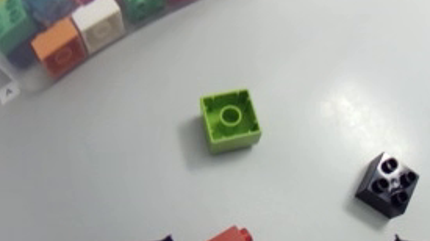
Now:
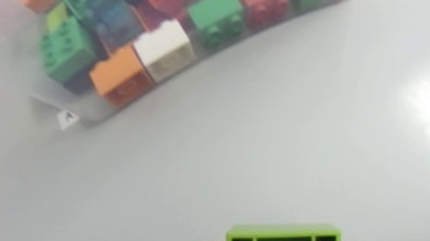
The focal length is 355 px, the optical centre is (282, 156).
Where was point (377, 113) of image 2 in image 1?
[288, 69]
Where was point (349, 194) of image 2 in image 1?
[269, 138]
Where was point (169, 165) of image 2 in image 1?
[101, 126]
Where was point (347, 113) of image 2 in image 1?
[261, 71]
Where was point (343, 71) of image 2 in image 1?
[255, 38]
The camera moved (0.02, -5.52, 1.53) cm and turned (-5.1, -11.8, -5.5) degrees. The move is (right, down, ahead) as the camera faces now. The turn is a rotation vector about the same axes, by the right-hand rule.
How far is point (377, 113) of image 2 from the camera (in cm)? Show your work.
In image 1: (288, 69)
Lens distortion: small
Corrected for the turn = (288, 69) rotated by (5.1, 11.8, 5.5) degrees = (374, 36)
Parallax in y = 36 - 113 = -77 px
Pixels from centre = 36 - 156 = -120 px
Depth = (focal length * move down - pixels from centre * move ahead) / parallax = (355 * (-5.52) - (-120) * 1.53) / (-77) = (-1959.6 - (-183.6)) / (-77) = -1776 / (-77) = 23.1 cm
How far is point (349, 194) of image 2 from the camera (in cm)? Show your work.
In image 1: (269, 138)
Lens distortion: small
Corrected for the turn = (269, 138) rotated by (5.1, 11.8, 5.5) degrees = (346, 108)
Parallax in y = 108 - 194 = -86 px
Pixels from centre = 108 - 156 = -48 px
Depth = (focal length * move down - pixels from centre * move ahead) / parallax = (355 * (-5.52) - (-48) * 1.53) / (-86) = (-1959.6 - (-73.44)) / (-86) = -1886.16 / (-86) = 21.9 cm
